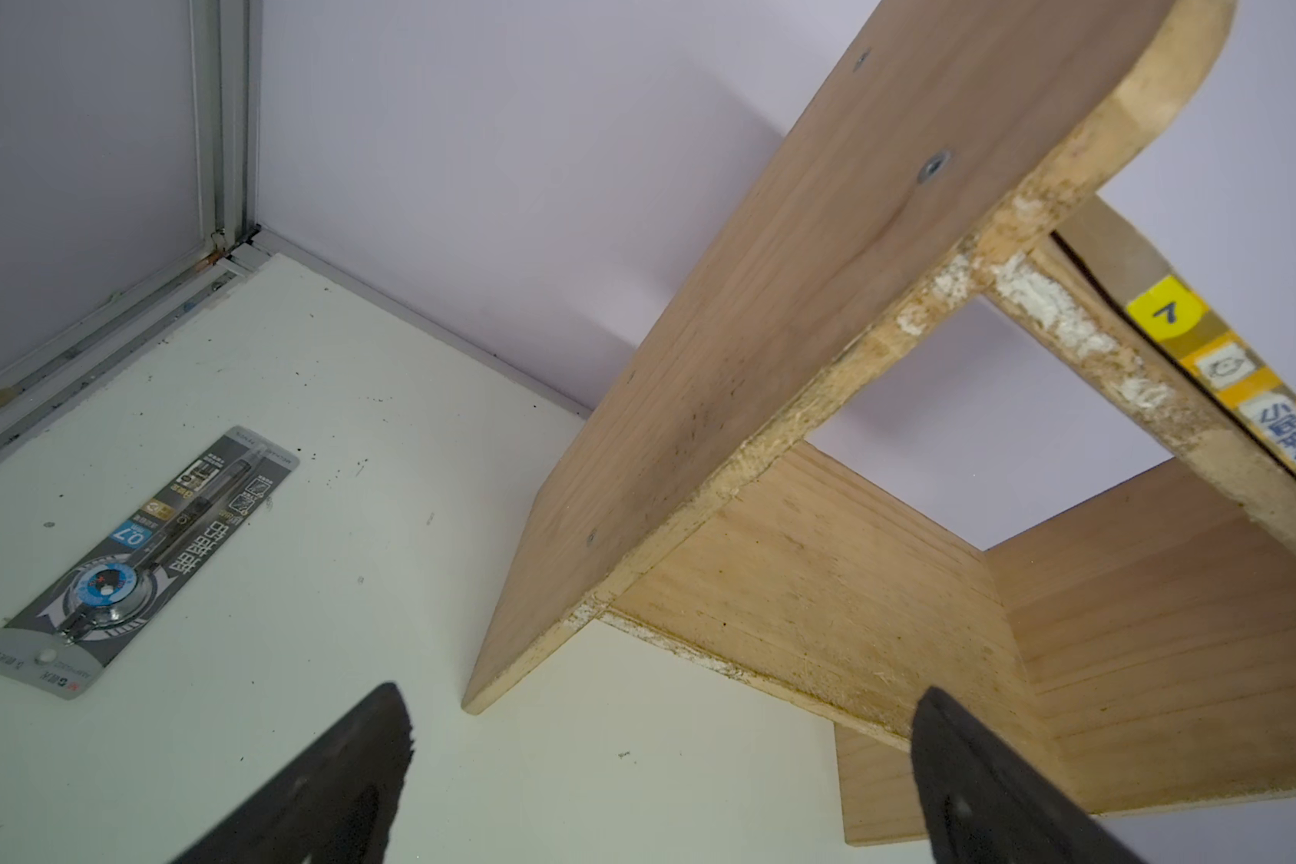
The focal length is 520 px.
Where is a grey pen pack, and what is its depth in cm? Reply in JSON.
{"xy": [55, 647], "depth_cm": 29.6}
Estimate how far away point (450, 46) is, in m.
0.424
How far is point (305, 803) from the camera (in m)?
0.067
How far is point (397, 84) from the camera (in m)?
0.446
